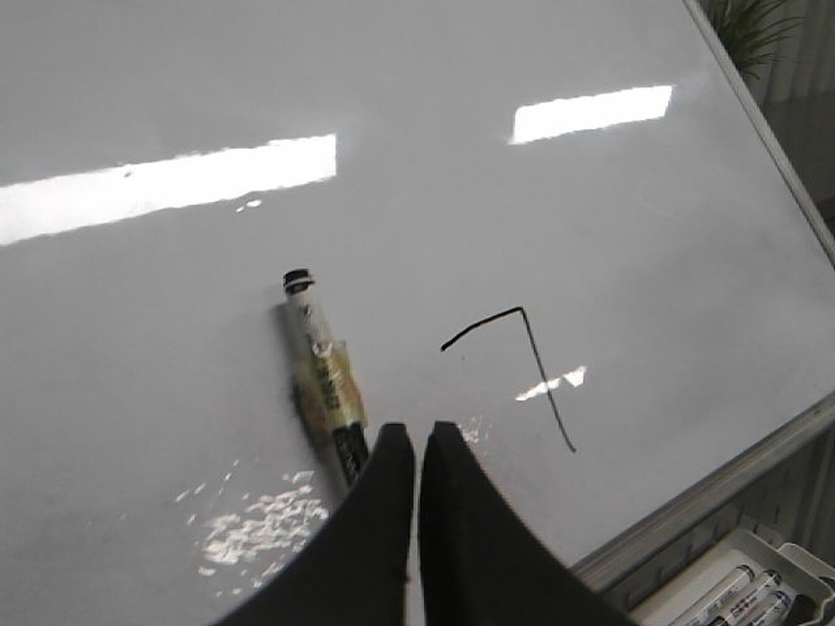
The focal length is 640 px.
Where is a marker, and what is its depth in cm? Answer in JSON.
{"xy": [329, 394], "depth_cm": 29.0}
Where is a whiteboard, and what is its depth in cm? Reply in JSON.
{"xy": [201, 149], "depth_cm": 32.1}
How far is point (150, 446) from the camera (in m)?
0.269
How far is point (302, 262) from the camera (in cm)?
32.8
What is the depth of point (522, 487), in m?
0.344
